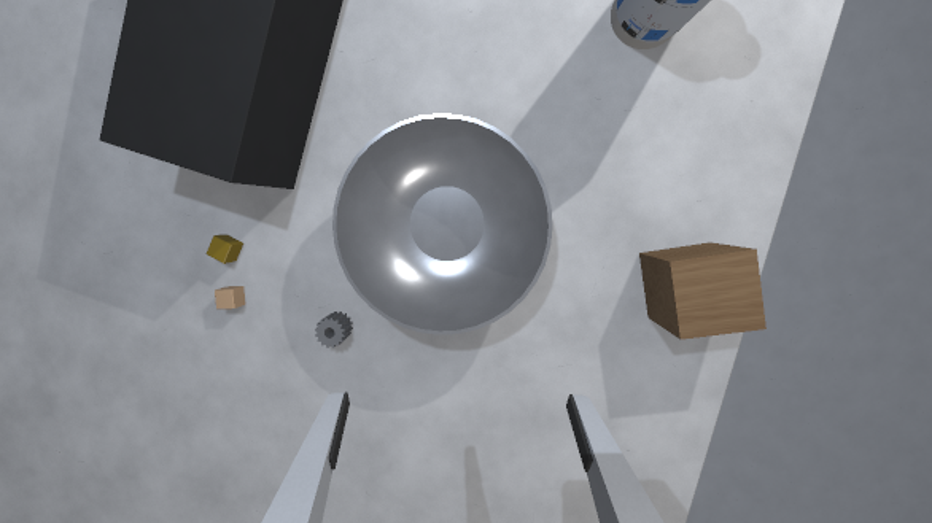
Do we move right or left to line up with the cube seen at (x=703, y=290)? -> Right.
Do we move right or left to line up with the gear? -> Left.
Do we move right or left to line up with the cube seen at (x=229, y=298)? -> Left.
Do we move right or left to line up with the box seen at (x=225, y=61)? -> Left.
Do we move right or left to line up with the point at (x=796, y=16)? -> Right.
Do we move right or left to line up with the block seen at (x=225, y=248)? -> Left.
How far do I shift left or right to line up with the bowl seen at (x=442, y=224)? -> 0.2 inches left.
